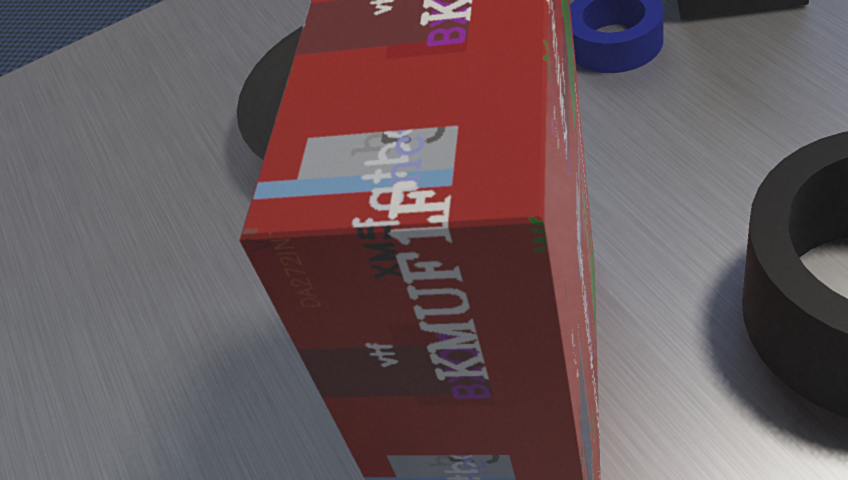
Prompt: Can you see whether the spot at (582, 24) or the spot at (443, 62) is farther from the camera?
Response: the spot at (582, 24)

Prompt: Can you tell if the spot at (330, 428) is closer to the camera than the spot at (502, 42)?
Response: no

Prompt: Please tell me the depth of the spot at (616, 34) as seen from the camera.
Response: 464 millimeters

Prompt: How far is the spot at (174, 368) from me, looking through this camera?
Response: 404 millimeters

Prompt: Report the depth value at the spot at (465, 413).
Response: 209 millimeters

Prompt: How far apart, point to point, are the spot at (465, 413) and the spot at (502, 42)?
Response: 82 millimeters

